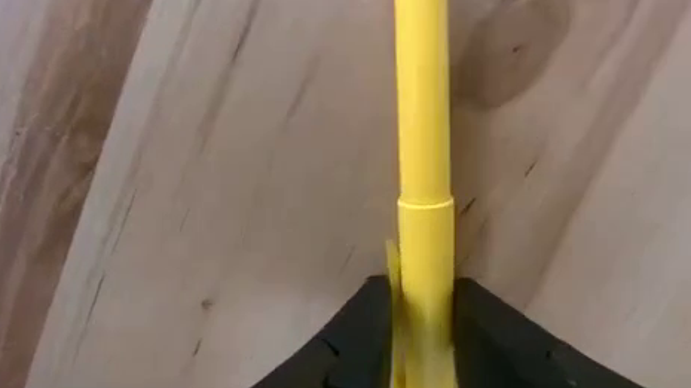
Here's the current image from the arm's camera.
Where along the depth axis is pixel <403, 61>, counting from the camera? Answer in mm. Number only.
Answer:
87
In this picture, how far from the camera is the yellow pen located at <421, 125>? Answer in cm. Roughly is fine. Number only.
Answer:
9
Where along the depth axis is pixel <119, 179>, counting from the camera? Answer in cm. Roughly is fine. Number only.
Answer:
10
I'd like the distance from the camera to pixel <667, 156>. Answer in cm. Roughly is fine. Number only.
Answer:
10
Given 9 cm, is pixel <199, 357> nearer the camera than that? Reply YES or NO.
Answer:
NO
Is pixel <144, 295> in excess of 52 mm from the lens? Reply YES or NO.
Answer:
YES
